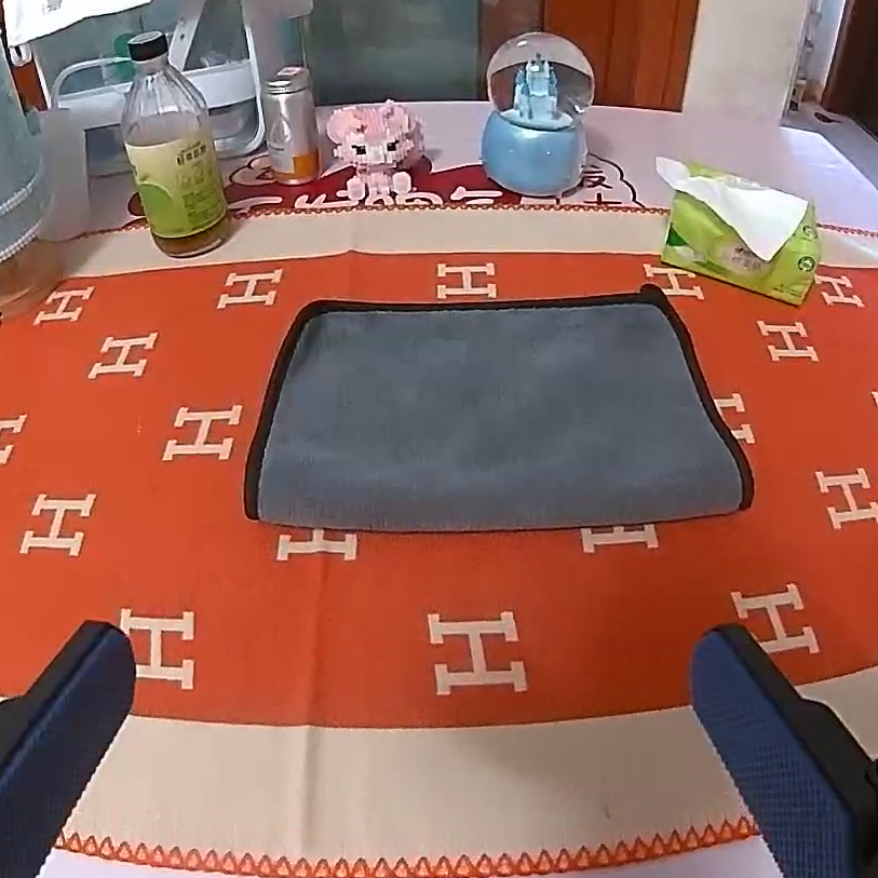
Question: What's the overall length of the grey towel, in cm? Format: JSON
Answer: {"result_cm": 29.4}

Question: Along the viewing direction, how far away is the bottle near (166,120), in cm? Format: JSON
Answer: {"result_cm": 45.4}

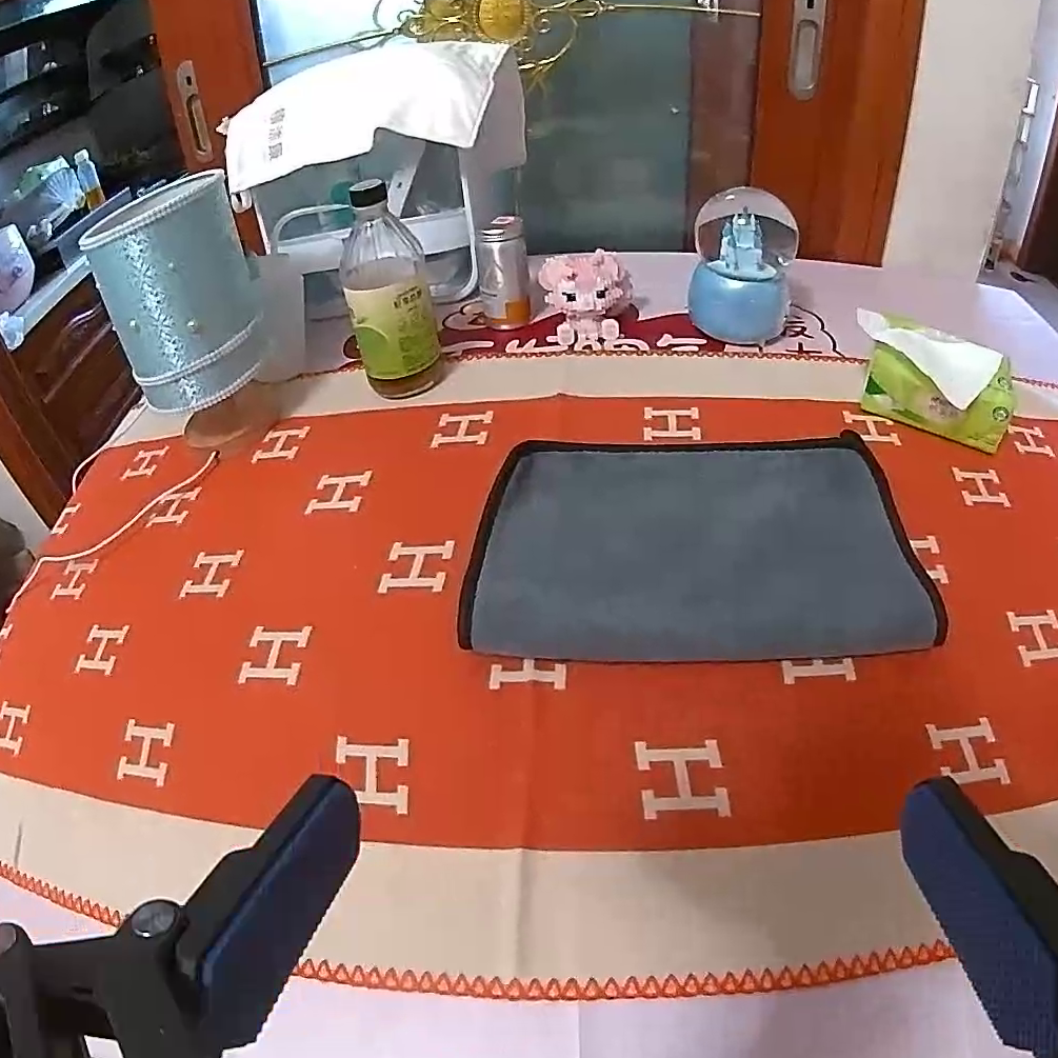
Question: Along the viewing direction, how far away is the bottle near (384,281), in cm? Format: JSON
Answer: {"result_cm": 45.4}

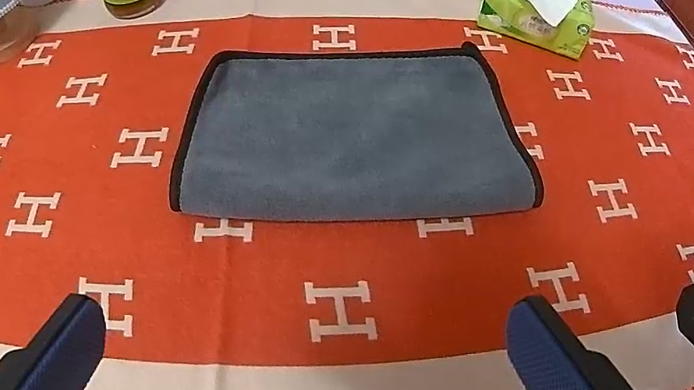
Question: Along the viewing direction, how far away is the green tissue pack, in cm? Format: JSON
Answer: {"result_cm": 48.2}

